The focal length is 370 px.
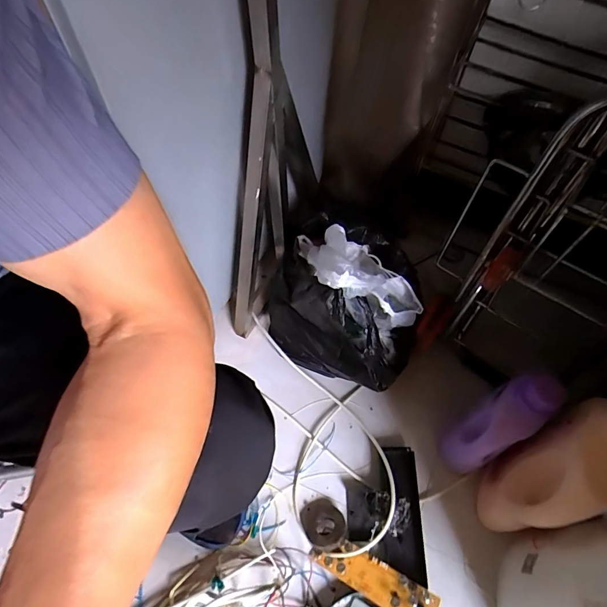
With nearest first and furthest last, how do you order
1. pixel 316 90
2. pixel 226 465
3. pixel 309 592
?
pixel 226 465 < pixel 309 592 < pixel 316 90

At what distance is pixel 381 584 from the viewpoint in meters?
0.539

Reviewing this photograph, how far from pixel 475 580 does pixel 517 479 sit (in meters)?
0.197

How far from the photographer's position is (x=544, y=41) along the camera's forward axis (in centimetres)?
63.4

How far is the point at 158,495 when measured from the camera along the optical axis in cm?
18.4

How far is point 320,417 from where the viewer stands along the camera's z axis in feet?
2.354

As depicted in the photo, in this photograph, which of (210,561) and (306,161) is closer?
(210,561)

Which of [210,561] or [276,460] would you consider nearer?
[210,561]

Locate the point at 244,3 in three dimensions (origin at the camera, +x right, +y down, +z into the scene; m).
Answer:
(-0.067, -0.353, 0.480)

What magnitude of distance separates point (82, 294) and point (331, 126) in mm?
911

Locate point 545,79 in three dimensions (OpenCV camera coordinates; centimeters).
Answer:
(39.6, -36.1, 61.1)

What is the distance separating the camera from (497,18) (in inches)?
26.93

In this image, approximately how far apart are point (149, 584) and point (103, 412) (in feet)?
1.843

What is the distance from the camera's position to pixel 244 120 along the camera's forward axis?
1.886 ft

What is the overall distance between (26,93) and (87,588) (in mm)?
203

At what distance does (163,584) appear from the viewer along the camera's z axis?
57.1 centimetres

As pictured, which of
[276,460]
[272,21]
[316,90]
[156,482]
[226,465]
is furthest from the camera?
[316,90]

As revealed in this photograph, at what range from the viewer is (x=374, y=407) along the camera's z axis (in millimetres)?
736

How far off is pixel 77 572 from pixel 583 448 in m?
0.558

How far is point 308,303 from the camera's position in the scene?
2.061 ft

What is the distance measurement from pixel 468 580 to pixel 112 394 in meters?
0.675

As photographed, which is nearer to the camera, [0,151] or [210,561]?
[0,151]

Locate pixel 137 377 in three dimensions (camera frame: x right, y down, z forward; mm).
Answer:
(-86, 40, 200)
